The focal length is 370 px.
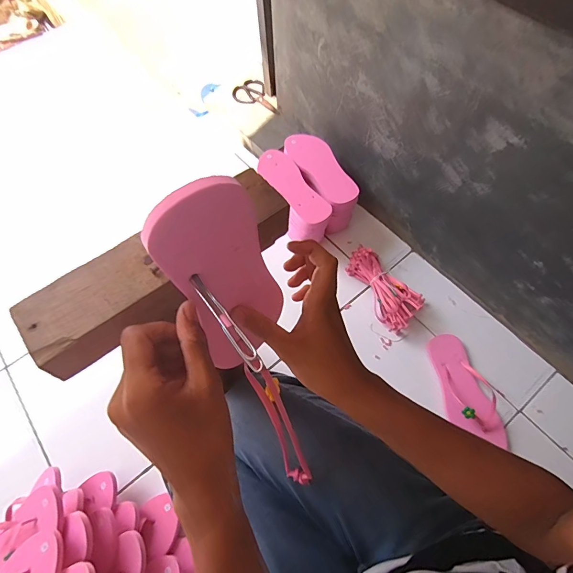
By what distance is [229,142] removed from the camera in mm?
1098

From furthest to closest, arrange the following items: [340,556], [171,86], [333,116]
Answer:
[171,86] > [333,116] > [340,556]

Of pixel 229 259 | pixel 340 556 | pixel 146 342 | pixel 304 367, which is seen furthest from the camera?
pixel 340 556

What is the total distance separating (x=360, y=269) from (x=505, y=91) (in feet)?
1.404

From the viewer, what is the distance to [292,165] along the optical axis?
0.871 metres

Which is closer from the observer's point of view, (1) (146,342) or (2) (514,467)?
(1) (146,342)

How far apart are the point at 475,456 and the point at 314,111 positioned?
2.715ft

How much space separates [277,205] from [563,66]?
45.0cm

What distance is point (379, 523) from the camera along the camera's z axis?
16.47 inches

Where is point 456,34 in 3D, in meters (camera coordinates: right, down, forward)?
(0.252, -0.374, 0.545)

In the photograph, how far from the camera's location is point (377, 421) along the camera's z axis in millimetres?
335

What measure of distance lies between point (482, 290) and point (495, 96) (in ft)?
1.322

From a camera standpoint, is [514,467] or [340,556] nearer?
[514,467]

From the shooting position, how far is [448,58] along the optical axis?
0.575 m

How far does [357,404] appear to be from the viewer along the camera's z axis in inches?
13.00

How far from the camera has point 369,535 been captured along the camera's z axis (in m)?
0.427

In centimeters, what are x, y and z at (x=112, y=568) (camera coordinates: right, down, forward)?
(-26.4, 42.9, 55.7)

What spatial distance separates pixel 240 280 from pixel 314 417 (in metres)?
0.203

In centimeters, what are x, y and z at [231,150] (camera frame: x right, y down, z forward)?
(-16.3, -40.4, 109.3)

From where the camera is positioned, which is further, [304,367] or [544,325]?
[544,325]

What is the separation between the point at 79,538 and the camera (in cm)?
53.2

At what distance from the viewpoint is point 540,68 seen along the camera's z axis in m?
0.485

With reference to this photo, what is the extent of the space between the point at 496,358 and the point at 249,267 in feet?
2.258
